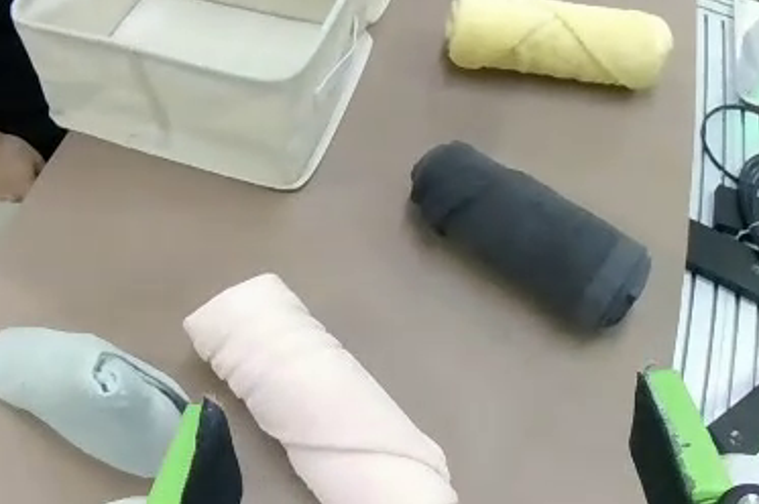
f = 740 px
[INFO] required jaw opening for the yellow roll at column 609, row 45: 0.074 m
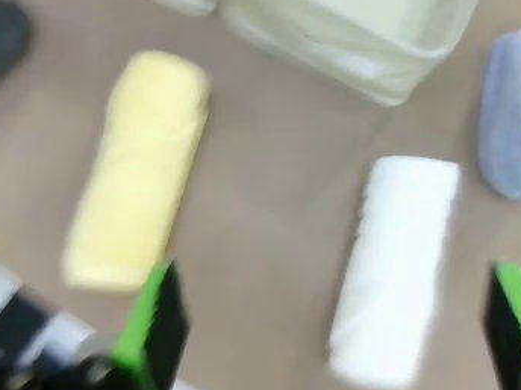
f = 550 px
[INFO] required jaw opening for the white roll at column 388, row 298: 0.083 m
